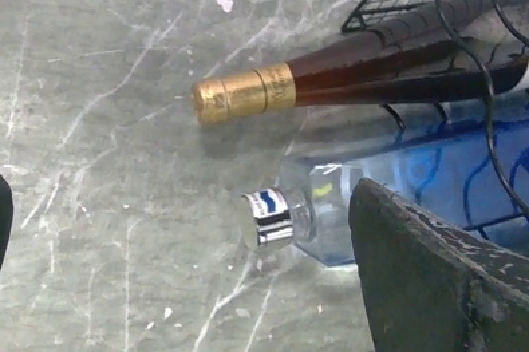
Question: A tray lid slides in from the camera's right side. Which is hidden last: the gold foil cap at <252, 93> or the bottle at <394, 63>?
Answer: the gold foil cap

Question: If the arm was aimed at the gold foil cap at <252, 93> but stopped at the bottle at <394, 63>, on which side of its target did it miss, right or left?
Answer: right

